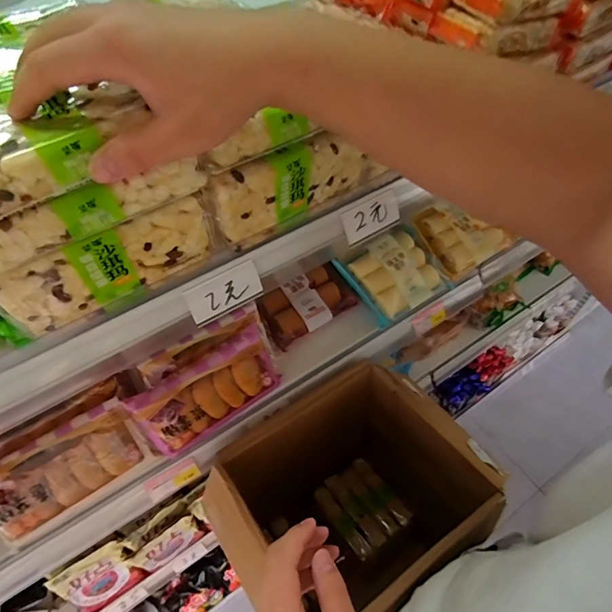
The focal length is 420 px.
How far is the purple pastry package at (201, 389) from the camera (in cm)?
57.7
